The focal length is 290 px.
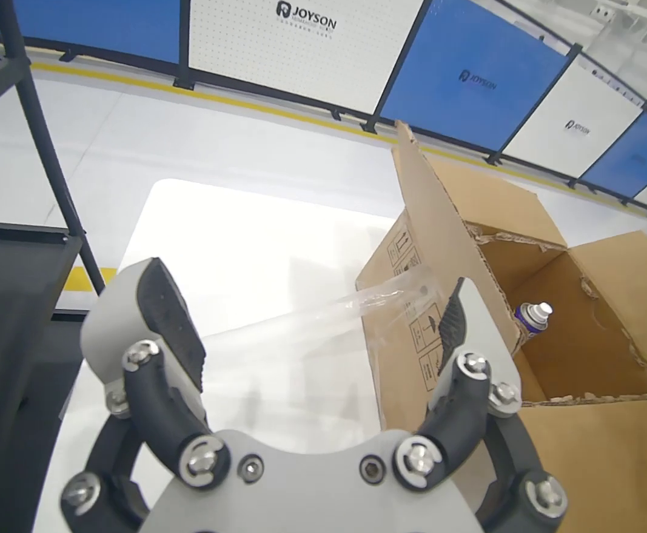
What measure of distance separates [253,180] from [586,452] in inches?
63.24

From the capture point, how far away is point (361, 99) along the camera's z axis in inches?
89.46

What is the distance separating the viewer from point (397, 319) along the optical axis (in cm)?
34.1

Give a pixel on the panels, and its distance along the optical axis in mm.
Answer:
(305,25), 1819 mm

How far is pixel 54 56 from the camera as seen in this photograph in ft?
5.68

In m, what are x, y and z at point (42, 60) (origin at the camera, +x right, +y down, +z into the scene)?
(-1.836, -1.347, 1.656)

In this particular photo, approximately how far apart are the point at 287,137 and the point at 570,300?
1896 millimetres

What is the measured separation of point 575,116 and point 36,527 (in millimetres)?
3818

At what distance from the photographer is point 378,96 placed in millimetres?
2270

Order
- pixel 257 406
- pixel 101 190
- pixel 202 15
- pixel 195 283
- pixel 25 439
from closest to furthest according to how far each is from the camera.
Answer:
pixel 257 406, pixel 195 283, pixel 25 439, pixel 101 190, pixel 202 15

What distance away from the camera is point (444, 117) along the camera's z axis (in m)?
2.46

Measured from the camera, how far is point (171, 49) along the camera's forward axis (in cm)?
181.5

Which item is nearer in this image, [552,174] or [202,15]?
[202,15]

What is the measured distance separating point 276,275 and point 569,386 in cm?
46.6

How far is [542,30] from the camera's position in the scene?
1982 mm

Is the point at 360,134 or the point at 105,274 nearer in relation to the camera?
the point at 105,274

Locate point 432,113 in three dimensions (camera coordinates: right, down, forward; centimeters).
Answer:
(90.6, -128.0, 242.5)

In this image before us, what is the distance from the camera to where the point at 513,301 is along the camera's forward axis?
20.65 inches
